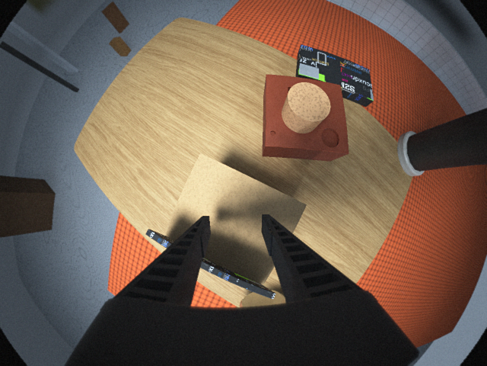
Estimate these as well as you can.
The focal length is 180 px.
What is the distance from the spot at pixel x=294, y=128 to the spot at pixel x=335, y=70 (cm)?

16.8

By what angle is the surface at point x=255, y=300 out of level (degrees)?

90

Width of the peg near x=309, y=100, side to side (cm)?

4.7

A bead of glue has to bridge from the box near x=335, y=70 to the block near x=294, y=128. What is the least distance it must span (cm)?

2.3

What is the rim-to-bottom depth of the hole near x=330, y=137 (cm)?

0.5

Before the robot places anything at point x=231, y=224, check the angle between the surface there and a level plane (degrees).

0

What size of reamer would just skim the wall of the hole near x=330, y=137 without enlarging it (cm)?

2.5

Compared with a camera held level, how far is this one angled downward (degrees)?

86

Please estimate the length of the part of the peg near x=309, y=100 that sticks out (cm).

3.8

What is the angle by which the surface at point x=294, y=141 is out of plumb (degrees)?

90

